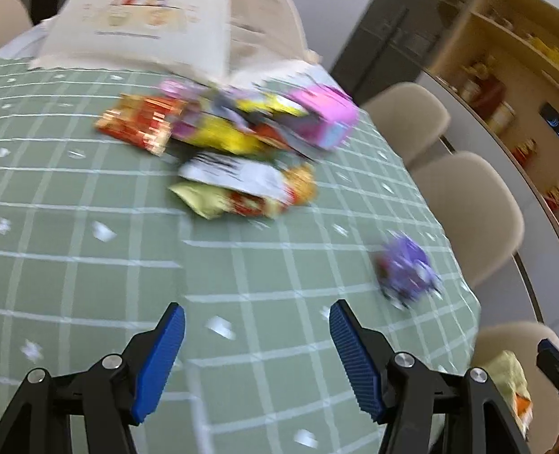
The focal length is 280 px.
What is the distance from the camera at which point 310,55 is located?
0.64 m

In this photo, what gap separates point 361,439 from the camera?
173 millimetres

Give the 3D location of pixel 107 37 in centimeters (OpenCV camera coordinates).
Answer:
(-27.0, -31.8, 30.4)

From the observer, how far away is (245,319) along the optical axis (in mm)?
200

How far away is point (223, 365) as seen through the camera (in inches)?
6.77

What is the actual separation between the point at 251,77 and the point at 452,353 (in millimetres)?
532

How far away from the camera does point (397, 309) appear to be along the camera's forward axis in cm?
27.6

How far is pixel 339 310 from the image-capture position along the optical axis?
108 millimetres

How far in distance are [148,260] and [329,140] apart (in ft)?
0.89

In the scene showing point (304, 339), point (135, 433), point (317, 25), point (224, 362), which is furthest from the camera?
point (317, 25)

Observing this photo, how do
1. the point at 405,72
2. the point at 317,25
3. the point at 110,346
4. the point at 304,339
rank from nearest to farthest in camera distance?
the point at 110,346 → the point at 304,339 → the point at 405,72 → the point at 317,25

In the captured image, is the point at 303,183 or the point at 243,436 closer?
the point at 243,436

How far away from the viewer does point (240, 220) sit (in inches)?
10.06

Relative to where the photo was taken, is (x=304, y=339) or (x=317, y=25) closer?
(x=304, y=339)

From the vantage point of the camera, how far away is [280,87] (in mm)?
496

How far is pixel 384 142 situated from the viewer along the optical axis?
1.831 ft

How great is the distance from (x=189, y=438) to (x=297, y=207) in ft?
0.79

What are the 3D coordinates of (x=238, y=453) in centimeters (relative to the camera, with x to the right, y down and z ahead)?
(-2.4, 15.0, 13.6)

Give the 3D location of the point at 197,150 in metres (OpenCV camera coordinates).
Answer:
(-0.089, -0.085, 0.286)

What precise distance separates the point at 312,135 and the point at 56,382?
33.9cm

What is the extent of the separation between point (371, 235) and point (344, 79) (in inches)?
70.31

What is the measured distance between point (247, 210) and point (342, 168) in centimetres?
21.4

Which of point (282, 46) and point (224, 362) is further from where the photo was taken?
point (282, 46)
